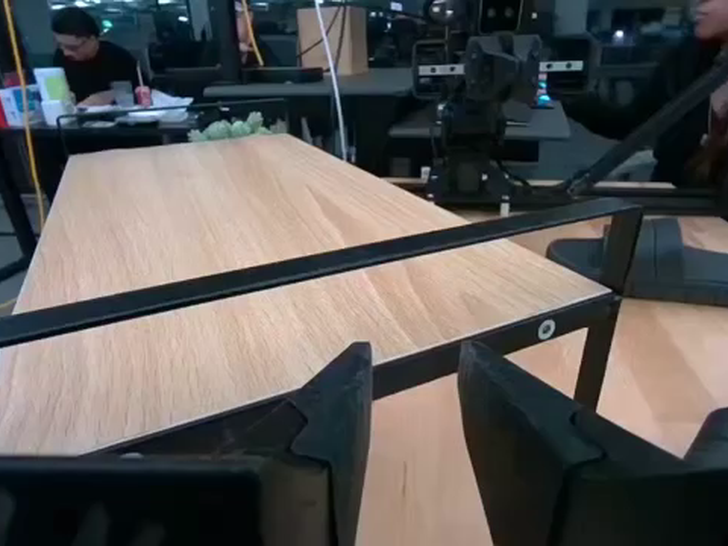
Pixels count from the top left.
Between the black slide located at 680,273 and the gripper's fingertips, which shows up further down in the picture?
the gripper's fingertips
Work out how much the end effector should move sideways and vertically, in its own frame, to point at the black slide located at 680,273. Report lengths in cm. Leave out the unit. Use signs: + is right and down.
27.6, 9.6
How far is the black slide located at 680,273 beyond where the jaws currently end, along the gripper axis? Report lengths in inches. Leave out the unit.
13.2
